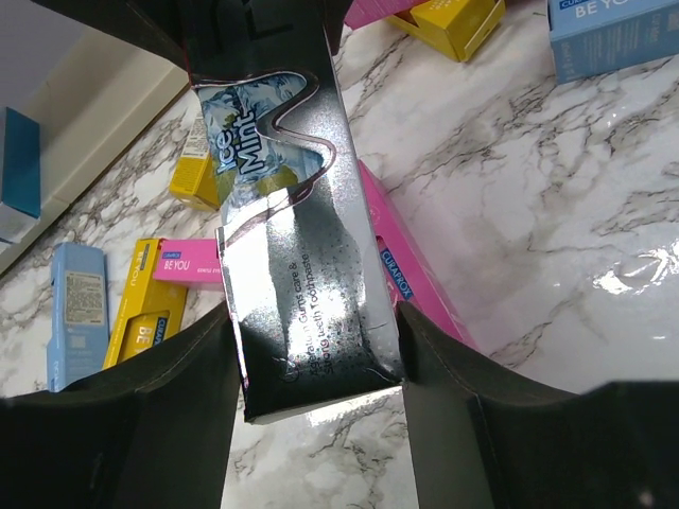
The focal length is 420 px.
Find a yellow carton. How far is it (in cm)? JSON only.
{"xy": [152, 304], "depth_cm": 32.6}
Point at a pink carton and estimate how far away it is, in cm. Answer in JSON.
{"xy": [411, 281], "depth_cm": 21.7}
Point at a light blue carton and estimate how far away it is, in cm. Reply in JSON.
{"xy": [79, 344], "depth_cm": 36.7}
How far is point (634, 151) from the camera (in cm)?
21.0
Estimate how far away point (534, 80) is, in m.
0.248
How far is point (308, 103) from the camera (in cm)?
12.3
